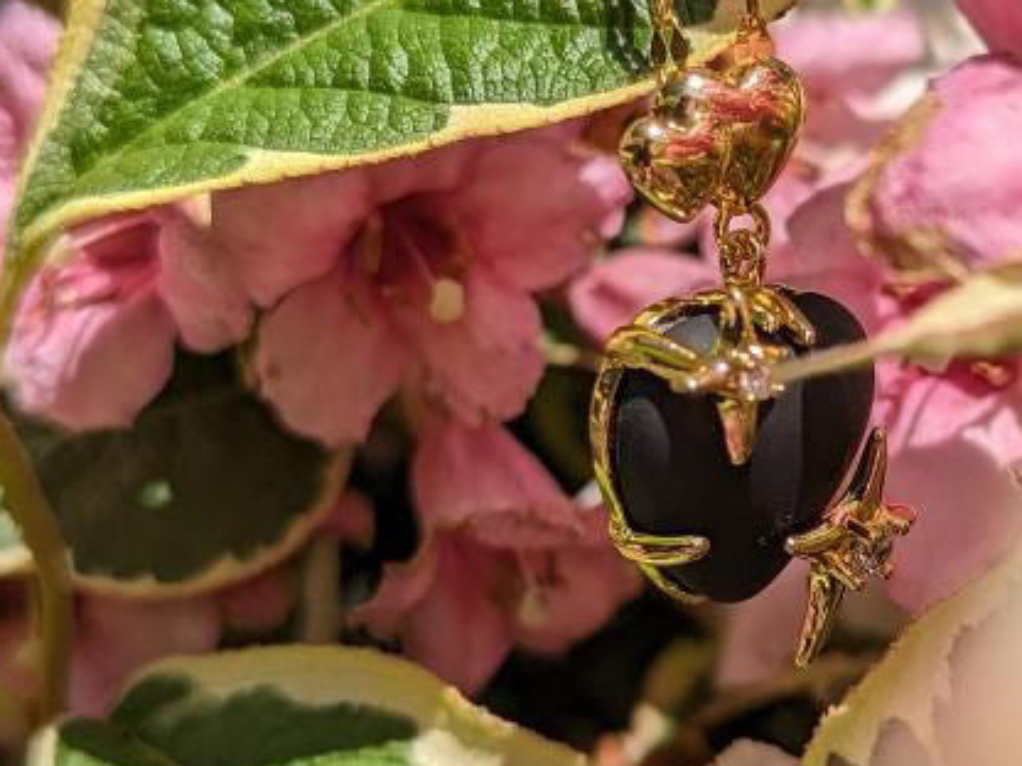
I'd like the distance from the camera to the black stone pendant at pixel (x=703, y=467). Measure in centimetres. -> 19.1
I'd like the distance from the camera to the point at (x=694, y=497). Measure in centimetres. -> 19.1
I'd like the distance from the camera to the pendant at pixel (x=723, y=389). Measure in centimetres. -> 18.8
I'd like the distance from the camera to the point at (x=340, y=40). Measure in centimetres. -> 19.4
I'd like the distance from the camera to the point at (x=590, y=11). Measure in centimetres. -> 19.3
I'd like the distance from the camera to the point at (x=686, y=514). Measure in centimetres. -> 19.2
